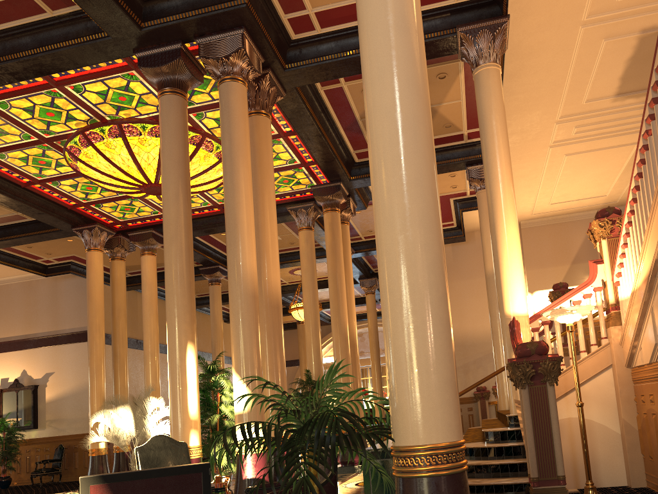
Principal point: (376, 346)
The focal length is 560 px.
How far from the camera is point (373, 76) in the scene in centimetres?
287

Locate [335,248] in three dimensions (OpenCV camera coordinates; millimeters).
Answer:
(-794, -2013, 11486)

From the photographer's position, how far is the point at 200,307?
2204 centimetres

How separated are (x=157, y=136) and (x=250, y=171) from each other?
334cm

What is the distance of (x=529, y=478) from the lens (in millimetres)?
5104

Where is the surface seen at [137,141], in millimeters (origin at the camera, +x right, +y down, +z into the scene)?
(-3935, -3383, 9209)

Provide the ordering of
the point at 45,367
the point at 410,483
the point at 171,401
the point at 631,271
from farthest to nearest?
the point at 45,367 → the point at 171,401 → the point at 631,271 → the point at 410,483

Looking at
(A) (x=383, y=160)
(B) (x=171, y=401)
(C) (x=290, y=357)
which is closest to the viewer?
(A) (x=383, y=160)

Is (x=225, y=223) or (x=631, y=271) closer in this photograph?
(x=631, y=271)

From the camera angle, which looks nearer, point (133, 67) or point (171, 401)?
point (171, 401)

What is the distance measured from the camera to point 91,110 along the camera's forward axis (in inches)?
341

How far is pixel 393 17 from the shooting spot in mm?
2863

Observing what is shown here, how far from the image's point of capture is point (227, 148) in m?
6.81

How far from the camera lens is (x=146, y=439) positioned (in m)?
12.8

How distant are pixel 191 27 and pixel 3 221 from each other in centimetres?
865

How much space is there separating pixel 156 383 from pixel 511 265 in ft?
30.3

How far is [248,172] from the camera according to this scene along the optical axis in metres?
6.87

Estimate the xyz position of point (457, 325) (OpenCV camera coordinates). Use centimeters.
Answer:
(254, -63, 1680)

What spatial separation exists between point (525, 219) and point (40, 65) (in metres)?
12.7

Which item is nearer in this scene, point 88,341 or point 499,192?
point 499,192

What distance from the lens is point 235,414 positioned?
6490 millimetres

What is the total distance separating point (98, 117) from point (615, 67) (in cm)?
833

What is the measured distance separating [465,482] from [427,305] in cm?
87
